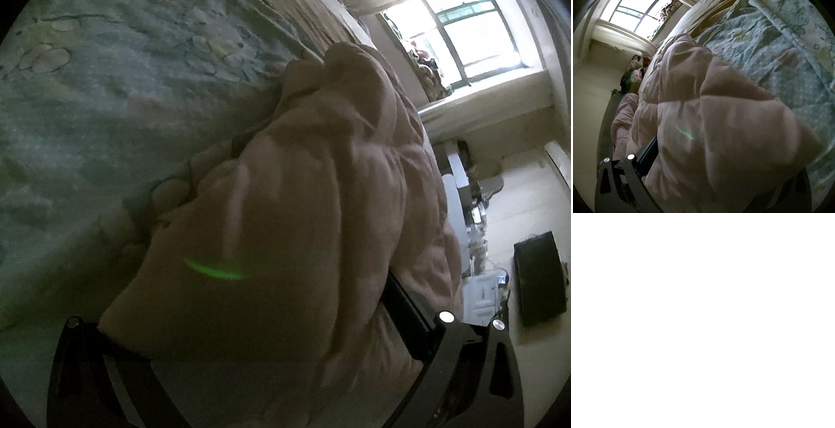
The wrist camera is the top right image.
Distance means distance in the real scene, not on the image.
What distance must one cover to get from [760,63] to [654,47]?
2493mm

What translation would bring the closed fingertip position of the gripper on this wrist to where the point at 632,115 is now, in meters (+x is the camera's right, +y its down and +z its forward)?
(-0.793, 0.046, 0.782)

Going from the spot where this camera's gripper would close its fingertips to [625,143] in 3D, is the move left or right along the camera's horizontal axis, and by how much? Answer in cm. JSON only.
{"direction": "left", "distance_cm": 72.8}

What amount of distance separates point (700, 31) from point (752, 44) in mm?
220

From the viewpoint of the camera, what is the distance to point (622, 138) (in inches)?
27.25

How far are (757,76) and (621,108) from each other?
1250 millimetres

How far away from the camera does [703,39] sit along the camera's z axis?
0.218m

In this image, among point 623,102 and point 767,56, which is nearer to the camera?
point 767,56

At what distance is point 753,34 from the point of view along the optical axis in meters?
0.114

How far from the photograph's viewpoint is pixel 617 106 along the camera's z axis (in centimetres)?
138.2

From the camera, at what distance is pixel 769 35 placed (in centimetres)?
9.0

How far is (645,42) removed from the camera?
1.643 m

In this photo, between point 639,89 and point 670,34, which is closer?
point 670,34

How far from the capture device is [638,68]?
5.343 feet

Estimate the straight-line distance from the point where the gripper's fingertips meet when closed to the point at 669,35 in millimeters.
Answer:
1267

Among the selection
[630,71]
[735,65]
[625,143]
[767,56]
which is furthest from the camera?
[630,71]

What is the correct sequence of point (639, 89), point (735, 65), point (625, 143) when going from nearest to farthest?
1. point (735, 65)
2. point (625, 143)
3. point (639, 89)

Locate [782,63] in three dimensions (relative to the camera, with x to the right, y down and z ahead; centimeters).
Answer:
(8.7, -4.8, 7.6)

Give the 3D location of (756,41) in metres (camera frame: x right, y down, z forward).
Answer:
(0.077, -0.096, 0.107)

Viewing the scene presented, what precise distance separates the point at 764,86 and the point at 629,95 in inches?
51.28

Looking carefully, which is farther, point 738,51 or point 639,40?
point 639,40

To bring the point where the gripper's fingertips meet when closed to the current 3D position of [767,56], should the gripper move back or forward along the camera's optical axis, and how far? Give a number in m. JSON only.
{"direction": "back", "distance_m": 0.038}

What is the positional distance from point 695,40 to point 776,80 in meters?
0.275

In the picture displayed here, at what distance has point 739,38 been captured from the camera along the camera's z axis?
0.136m

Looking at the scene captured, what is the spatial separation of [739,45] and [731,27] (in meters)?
0.073

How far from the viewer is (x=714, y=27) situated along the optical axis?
0.651 feet

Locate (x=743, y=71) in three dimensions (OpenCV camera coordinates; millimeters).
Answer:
(51, -46, 116)
